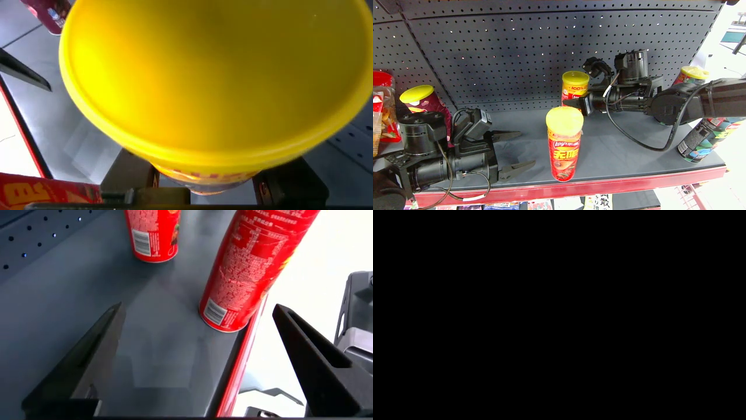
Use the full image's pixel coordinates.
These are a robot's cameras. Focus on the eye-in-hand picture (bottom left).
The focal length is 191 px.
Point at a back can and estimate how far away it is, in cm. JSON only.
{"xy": [151, 236], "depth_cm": 22.2}
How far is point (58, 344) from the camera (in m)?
0.202
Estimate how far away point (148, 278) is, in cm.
26.5
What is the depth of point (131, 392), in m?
0.183
